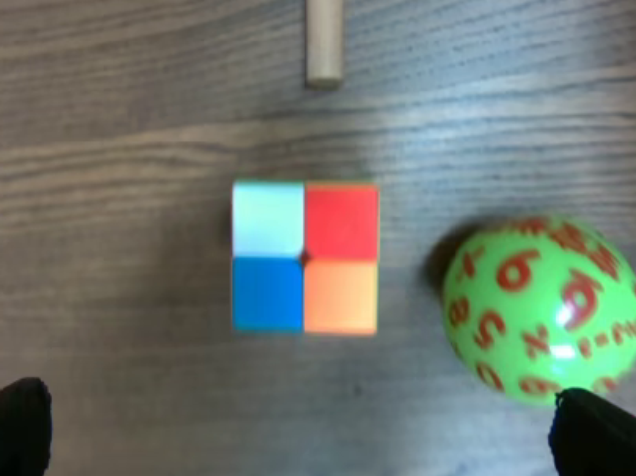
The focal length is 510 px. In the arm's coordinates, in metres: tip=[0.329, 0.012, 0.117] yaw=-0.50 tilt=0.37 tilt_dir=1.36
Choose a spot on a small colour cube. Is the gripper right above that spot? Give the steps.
Small colour cube: pixel (302, 222)
Going straight down, the gripper lands at: (329, 303)
Error right in the image ≈ -0.009 m
Error up in the image ≈ 0.027 m
Image right, in the arm's axes = (cos(yaw), sin(yaw)) = (cos(-0.50), sin(-0.50)) = (0.878, -0.479)
Image up, in the arm's axes = (-sin(yaw), cos(yaw)) = (0.479, 0.878)
Move = error right * image right + error up * image up = -0.009 * (0.878, -0.479) + 0.027 * (0.479, 0.878) = (0.005, 0.028) m
Goal = tip + move = (0.329, 0.012) + (0.005, 0.028) = (0.334, 0.040) m
Length of the move = sqrt(0.005^2 + 0.028^2) = 0.028 m
Lined up (within 0.02 m)? 0.028 >= 0.02, so no
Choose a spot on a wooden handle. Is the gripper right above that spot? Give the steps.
Wooden handle: pixel (327, 19)
Going straight down, the gripper lands at: (329, 303)
Error right in the image ≈ -0.004 m
Error up in the image ≈ 0.101 m
Image right, in the arm's axes = (cos(yaw), sin(yaw)) = (cos(-0.50), sin(-0.50)) = (0.878, -0.479)
Image up, in the arm's axes = (-sin(yaw), cos(yaw)) = (0.479, 0.878)
Move = error right * image right + error up * image up = -0.004 * (0.878, -0.479) + 0.101 * (0.479, 0.878) = (0.045, 0.091) m
Goal = tip + move = (0.329, 0.012) + (0.045, 0.091) = (0.374, 0.103) m
Length of the move = sqrt(0.045^2 + 0.091^2) = 0.102 m
Lined up (within 0.02 m)? 0.102 >= 0.02, so no
